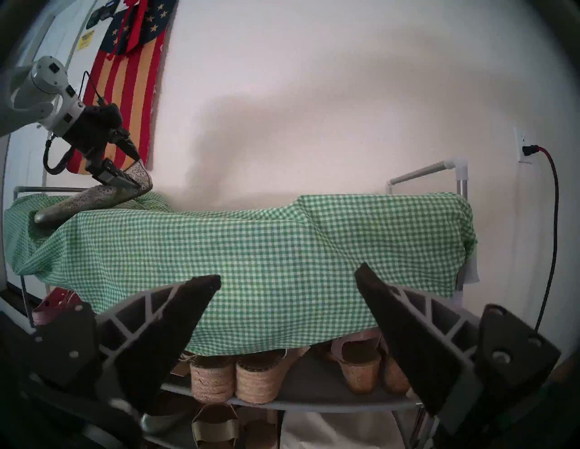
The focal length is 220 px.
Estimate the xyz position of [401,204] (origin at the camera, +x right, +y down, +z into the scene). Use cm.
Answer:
(12.6, -1.8, 23.4)

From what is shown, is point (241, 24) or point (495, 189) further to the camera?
point (241, 24)

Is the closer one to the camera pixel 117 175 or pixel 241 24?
pixel 117 175

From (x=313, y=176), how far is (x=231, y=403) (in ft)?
1.646

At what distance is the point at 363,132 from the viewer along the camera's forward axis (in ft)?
1.826

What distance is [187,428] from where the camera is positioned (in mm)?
378

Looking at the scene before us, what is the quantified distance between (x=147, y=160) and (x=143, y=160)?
0.011m

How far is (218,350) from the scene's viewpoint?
244 mm

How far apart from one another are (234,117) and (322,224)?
497mm

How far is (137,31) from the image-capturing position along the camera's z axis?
1.955 feet

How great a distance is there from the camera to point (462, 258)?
0.718 feet

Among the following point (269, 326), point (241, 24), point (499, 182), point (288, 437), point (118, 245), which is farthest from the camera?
point (241, 24)

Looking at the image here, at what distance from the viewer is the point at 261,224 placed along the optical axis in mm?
232

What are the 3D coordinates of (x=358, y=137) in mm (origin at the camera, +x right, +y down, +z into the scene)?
(187, -215, 558)

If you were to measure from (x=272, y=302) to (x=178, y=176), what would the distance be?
0.530 metres

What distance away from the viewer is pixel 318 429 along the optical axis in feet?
1.042

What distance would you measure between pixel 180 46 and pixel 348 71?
1.757 ft

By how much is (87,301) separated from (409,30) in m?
0.981

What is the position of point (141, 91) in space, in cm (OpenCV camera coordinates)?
(-46.5, -41.1, 62.1)

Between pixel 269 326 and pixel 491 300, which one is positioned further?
pixel 491 300

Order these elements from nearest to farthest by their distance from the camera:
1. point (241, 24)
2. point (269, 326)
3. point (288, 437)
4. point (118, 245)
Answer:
point (269, 326)
point (118, 245)
point (288, 437)
point (241, 24)

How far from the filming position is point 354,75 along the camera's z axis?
1.825 ft

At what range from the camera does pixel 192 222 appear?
243mm
